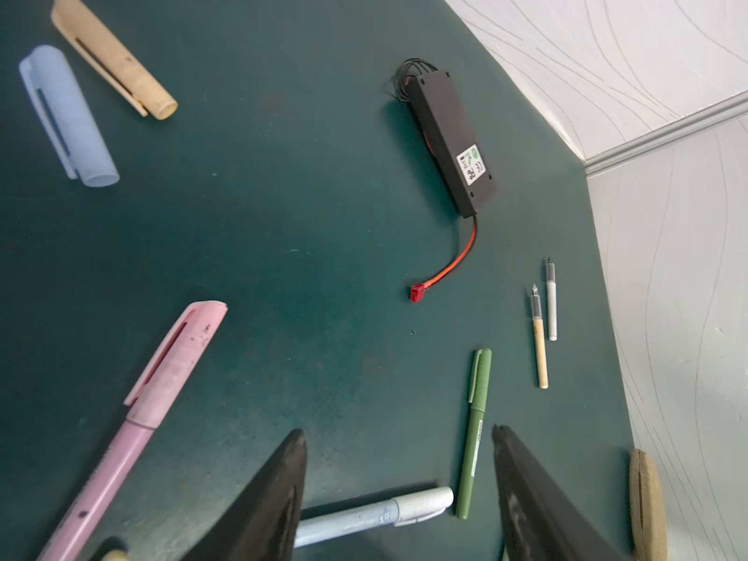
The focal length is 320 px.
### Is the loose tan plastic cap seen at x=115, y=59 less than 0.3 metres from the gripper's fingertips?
yes

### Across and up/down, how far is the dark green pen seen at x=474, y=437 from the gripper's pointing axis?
0.071 metres right and 0.163 metres down

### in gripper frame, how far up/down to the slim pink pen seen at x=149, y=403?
0.023 metres down

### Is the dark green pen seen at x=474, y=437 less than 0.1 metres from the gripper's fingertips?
no

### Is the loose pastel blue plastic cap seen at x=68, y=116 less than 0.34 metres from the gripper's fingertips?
yes

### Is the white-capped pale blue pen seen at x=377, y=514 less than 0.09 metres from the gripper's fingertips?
no

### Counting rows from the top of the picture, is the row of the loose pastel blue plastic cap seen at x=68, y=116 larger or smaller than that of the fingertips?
smaller

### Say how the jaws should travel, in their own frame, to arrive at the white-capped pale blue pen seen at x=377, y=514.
0.011 metres left, 0.134 metres down and 0.053 metres forward

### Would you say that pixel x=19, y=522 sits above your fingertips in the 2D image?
no

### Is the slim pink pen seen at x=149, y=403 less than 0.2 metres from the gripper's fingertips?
yes

